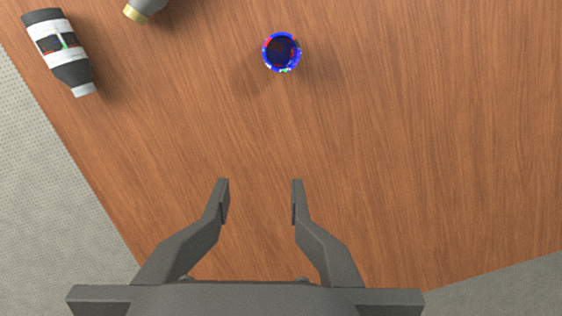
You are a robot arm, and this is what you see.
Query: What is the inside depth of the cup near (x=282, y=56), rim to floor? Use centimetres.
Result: 6
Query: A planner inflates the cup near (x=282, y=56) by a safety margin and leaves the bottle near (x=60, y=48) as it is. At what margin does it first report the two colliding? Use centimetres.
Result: 25
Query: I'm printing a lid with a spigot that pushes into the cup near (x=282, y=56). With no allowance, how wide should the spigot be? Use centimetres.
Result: 5
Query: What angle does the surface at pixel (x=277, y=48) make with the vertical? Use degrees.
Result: 90
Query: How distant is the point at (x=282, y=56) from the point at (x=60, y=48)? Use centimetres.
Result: 31
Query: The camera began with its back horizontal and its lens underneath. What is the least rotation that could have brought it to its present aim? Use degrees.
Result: 22
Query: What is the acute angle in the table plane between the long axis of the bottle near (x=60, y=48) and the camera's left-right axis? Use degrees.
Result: 73
